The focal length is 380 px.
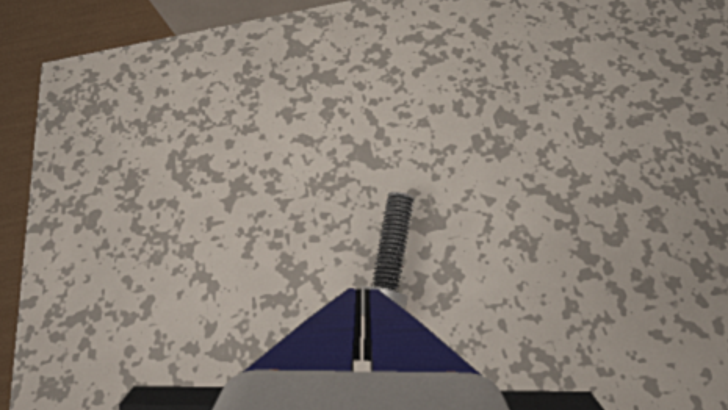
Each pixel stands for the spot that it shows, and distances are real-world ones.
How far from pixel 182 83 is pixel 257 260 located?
0.557 feet

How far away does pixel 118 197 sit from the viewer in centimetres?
29.5

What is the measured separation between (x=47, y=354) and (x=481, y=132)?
34.6 centimetres

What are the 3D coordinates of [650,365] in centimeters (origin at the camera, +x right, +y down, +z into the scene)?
(17.9, 10.0, 24.9)

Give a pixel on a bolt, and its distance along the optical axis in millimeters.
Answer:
(392, 246), 253 millimeters

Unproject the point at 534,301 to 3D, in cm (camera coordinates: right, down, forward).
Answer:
(11.4, 6.4, 26.2)

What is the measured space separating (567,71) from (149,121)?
348 millimetres

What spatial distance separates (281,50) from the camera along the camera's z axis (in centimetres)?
32.4

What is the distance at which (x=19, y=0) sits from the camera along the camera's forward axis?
46.00 inches

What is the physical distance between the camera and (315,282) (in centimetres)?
27.2

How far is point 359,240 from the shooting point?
27.8cm

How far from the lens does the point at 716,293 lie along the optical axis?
0.258m

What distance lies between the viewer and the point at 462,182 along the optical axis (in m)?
0.286

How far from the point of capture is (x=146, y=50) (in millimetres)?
331
